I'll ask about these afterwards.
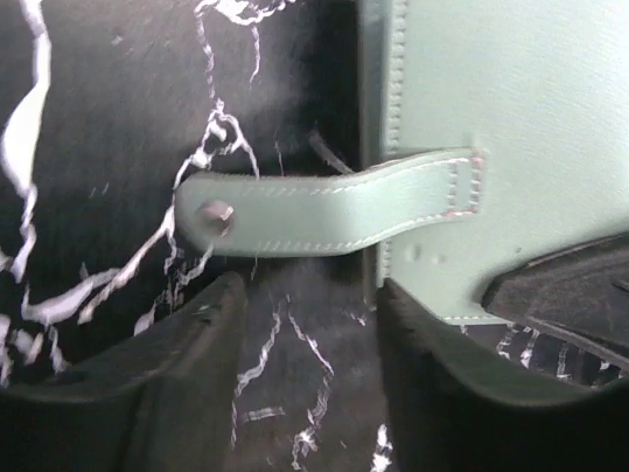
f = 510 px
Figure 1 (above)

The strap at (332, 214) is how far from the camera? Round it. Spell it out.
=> Five inches
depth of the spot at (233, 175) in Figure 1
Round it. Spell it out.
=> Six inches
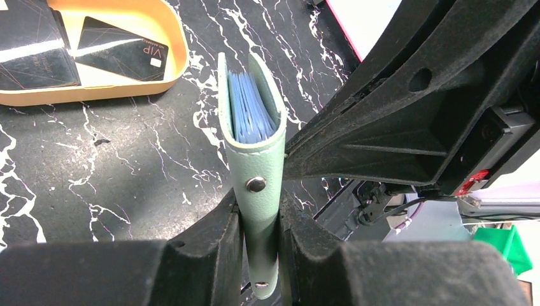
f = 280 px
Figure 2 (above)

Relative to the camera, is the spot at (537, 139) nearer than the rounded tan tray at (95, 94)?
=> Yes
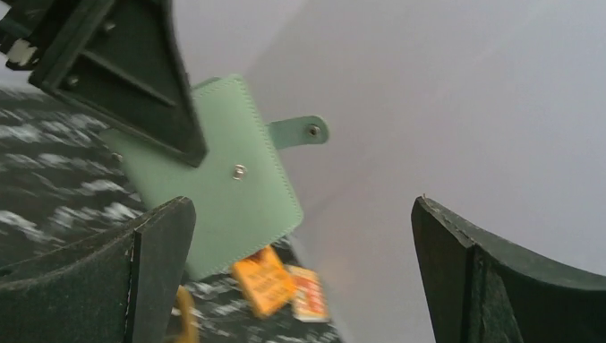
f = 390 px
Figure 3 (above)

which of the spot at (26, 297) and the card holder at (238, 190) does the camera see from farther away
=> The card holder at (238, 190)
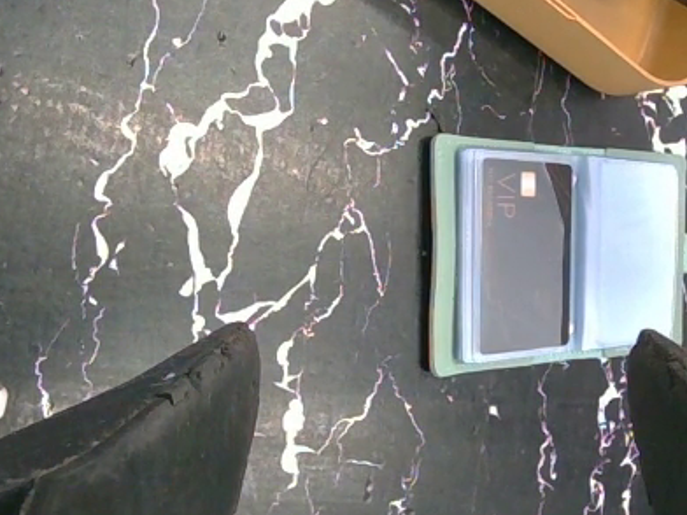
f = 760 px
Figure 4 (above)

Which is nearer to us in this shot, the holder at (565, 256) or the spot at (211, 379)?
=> The spot at (211, 379)
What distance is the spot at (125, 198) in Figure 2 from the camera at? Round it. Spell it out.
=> Eleven inches
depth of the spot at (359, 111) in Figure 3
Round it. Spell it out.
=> Thirty-two inches
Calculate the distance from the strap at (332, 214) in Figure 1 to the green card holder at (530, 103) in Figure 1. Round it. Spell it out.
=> Two inches
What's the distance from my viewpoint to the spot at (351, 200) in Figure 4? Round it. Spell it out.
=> Twelve inches
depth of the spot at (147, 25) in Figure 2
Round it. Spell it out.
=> Twelve inches
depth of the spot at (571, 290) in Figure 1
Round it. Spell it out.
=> Six inches
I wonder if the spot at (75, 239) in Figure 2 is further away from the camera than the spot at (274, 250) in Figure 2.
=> Yes
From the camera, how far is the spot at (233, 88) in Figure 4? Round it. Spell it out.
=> Eleven inches
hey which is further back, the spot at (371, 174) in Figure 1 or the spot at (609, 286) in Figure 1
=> The spot at (609, 286) in Figure 1
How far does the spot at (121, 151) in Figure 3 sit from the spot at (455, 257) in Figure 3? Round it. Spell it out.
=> Seven inches
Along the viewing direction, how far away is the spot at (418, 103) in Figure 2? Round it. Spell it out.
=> Five inches
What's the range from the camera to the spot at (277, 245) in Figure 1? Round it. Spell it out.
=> Five inches
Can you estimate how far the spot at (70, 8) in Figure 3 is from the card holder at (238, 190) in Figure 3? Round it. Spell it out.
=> Five inches
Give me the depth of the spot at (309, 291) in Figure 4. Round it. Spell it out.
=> Twelve inches
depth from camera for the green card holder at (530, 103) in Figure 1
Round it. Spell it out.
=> Five inches
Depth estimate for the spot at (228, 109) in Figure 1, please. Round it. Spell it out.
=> Five inches
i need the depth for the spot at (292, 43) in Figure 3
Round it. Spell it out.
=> Thirty-six inches
